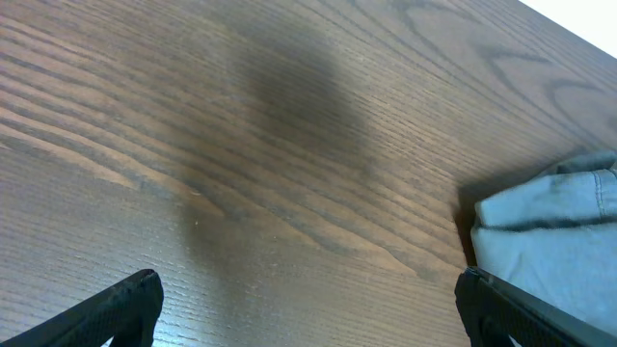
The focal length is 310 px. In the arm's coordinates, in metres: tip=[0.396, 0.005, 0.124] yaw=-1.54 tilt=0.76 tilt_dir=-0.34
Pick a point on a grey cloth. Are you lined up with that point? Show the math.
Grey cloth: pixel (545, 229)
Where the gripper would land if it went straight down: (246, 266)
Gap right in the picture ≈ 0.264 m
Gap up in the picture ≈ 0.031 m
Picture right, in the arm's axes = (cos(yaw), sin(yaw)) = (cos(-1.54), sin(-1.54)) = (0.031, -1.000)
Picture up, in the arm's axes = (-sin(yaw), cos(yaw)) = (1.000, 0.031)
Move = gap right × picture right + gap up × picture up = 0.264 × (0.031, -1.000) + 0.031 × (1.000, 0.031) = (0.039, -0.263) m
Goal = tip + move = (0.396, 0.005) + (0.039, -0.263) = (0.435, -0.258) m
Length of the move = √(0.039² + (-0.263)²) = 0.266 m
Lined up (within 0.02 m)? 0.266 ≥ 0.02, so no
